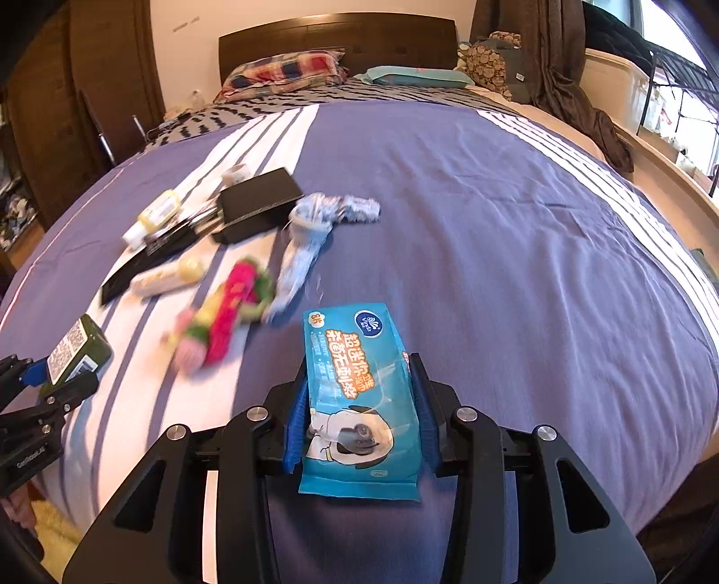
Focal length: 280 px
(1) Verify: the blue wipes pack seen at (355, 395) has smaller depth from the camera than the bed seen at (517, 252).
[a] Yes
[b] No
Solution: a
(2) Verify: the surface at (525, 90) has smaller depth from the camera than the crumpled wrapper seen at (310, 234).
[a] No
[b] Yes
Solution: a
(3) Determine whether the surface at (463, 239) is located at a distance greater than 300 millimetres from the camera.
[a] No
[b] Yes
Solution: a
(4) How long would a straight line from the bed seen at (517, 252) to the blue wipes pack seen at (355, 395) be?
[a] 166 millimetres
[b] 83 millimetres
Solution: a
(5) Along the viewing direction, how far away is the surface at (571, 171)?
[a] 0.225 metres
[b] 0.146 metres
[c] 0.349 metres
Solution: c
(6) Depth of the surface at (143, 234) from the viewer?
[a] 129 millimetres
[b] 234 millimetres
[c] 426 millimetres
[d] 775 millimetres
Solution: b
